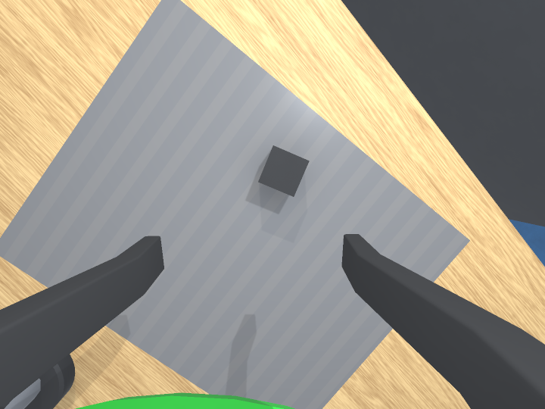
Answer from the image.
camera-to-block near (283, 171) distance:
25 centimetres.
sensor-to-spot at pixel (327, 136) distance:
28 centimetres.
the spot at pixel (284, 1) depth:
27 centimetres.
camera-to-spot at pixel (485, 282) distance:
31 centimetres.
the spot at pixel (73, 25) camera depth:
26 centimetres.
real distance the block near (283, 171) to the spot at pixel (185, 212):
12 centimetres.
